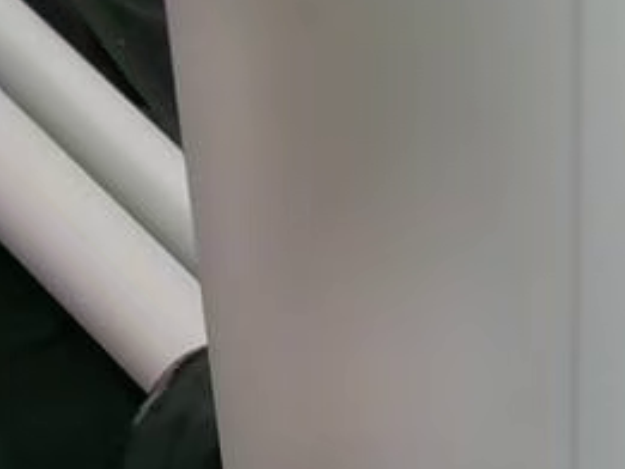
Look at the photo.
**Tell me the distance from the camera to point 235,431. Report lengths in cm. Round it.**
6

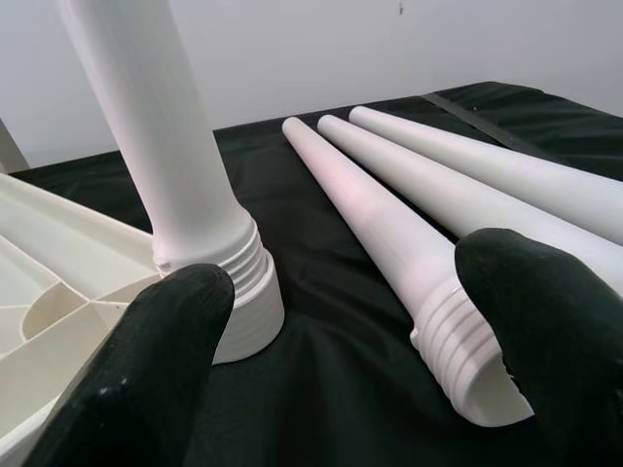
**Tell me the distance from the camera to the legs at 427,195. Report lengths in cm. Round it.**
25

